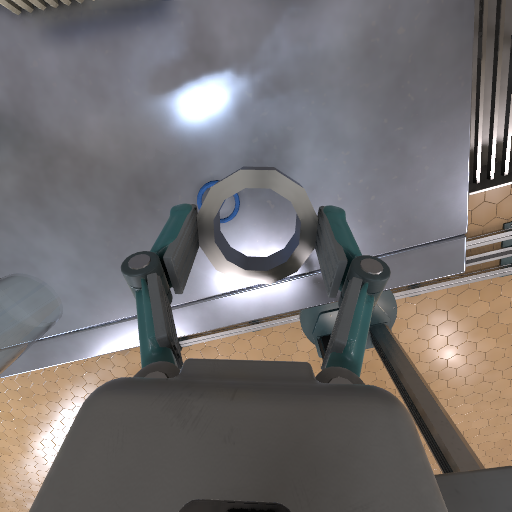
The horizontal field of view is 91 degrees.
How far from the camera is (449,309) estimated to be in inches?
54.93

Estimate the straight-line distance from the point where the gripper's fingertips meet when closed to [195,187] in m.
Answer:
0.201

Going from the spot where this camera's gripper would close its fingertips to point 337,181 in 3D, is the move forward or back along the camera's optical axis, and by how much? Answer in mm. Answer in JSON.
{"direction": "forward", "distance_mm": 164}

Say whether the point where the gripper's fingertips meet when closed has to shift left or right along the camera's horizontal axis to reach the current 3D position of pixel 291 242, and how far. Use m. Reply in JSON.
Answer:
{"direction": "right", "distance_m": 0.021}

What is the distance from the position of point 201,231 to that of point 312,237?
0.060 m

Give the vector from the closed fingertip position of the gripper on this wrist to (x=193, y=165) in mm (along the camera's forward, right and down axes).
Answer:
(162, -75, -95)

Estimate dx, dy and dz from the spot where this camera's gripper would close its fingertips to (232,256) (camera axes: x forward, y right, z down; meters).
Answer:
(0.014, -0.015, 0.012)

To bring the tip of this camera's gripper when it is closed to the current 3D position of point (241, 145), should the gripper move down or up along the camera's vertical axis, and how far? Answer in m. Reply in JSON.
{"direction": "up", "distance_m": 0.115}

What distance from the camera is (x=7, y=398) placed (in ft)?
5.956

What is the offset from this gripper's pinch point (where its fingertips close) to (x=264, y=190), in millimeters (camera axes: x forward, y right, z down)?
(171, 10, -68)

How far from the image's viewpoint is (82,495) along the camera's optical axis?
4.0cm

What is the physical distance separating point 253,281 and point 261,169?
6.2 cm

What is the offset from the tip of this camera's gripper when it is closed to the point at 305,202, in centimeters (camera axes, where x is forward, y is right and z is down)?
(-0.8, 2.5, -1.5)

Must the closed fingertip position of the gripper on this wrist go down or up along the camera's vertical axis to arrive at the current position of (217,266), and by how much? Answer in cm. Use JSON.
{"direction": "down", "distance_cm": 1.8}

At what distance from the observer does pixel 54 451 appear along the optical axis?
6.783 ft

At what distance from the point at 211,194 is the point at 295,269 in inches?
2.43

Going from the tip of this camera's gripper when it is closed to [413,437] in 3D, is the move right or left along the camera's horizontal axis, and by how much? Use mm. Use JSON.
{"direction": "right", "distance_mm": 29}

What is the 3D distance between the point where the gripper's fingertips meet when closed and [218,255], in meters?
0.025

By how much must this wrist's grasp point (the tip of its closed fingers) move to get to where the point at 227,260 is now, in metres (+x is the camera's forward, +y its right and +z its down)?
(0.007, -0.017, 0.015)

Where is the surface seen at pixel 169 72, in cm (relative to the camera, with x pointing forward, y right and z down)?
(26.1, -9.0, -19.1)
